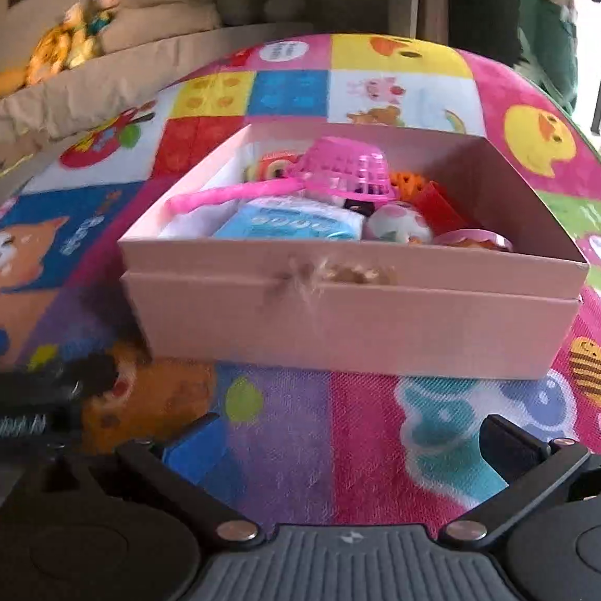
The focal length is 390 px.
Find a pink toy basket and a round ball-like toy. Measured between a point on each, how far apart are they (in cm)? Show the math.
Pink toy basket: pixel (336, 170), depth ≈ 23.9 cm
Round ball-like toy: pixel (394, 222), depth ≈ 21.2 cm
Offset in the image plane ≈ 5.4 cm
Depth offset = 23.9 − 21.2 = 2.7 cm
Total distance = √(offset in the image plane² + depth offset²) = √(5.4² + 2.7²) = 6.0 cm
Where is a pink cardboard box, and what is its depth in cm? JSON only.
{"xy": [483, 314], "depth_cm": 14.8}
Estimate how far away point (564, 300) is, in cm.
14.2
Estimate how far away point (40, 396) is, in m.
0.110
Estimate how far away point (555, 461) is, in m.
0.075
